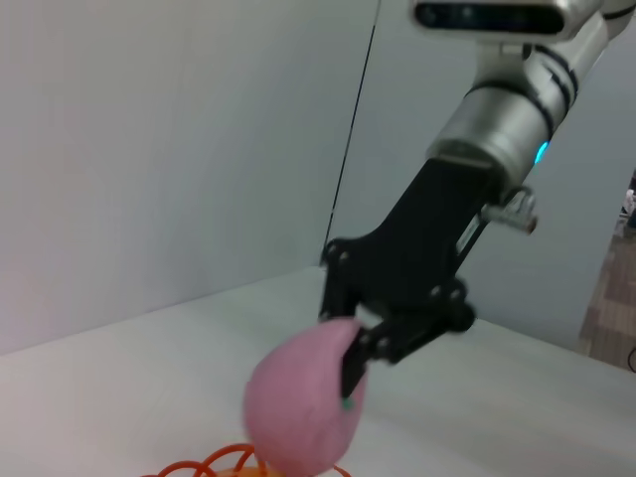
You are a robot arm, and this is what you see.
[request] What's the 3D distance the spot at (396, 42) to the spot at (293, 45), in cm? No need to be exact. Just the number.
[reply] 21
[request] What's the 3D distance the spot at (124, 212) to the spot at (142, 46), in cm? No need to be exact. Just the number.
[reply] 14
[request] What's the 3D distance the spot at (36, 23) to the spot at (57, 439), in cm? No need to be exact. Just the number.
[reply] 28
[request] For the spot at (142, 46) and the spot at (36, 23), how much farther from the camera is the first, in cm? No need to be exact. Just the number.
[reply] 9
